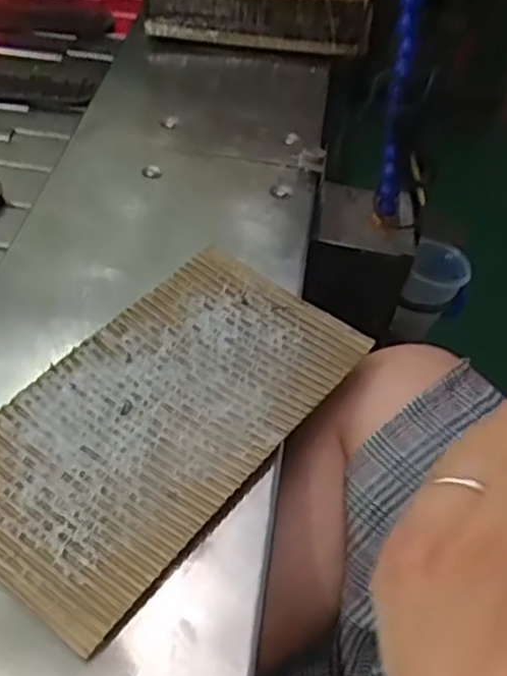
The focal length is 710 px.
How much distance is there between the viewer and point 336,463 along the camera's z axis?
52.3 centimetres

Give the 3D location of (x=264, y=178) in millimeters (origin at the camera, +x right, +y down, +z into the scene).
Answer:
(9, -151, 693)

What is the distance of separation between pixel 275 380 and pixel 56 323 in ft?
0.565

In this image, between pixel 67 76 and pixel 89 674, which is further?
pixel 67 76

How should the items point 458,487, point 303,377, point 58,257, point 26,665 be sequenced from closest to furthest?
point 458,487
point 26,665
point 303,377
point 58,257

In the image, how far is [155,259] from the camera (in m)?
0.608

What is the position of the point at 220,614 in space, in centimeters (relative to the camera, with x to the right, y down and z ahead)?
(-1.8, 15.5, 38.4)

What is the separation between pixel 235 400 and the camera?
0.490 meters

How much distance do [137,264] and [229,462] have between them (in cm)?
22.3

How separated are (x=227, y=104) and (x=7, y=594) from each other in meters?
0.629

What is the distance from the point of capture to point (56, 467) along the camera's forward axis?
43.4cm

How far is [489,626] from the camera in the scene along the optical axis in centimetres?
10.7

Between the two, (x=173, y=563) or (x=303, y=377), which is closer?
(x=173, y=563)

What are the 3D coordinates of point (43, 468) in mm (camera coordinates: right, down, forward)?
(-133, 83, 433)

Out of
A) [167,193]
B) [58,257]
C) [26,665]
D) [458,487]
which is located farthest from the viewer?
[167,193]

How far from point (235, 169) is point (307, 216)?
0.303ft

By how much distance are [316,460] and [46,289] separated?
0.250 metres

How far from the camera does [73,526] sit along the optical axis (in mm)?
405

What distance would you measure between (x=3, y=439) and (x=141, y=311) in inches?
5.69

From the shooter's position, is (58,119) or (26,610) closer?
(26,610)

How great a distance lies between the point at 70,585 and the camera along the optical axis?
378 mm

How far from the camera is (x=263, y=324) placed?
21.44 inches

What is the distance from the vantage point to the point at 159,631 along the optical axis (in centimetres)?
37.7
